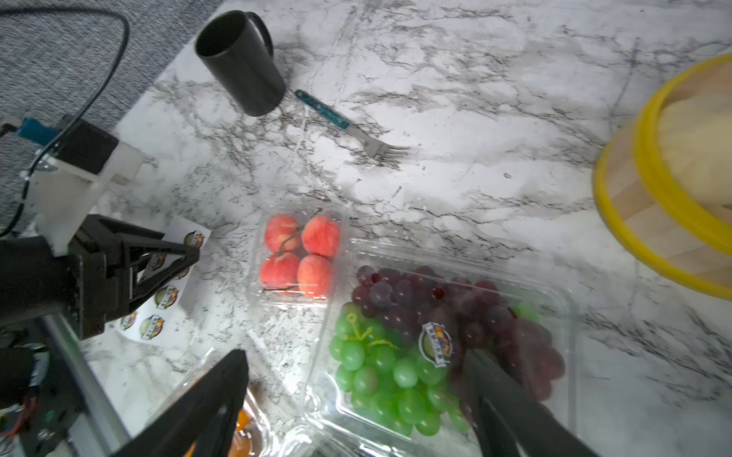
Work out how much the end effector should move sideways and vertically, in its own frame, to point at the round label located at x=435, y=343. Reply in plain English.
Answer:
The sideways and vertical offset from the gripper's axis to the round label located at x=435, y=343 is 51 millimetres to the right and 56 millimetres down.
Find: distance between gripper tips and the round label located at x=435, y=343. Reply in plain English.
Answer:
The gap between the jaw tips and the round label located at x=435, y=343 is about 94 millimetres.
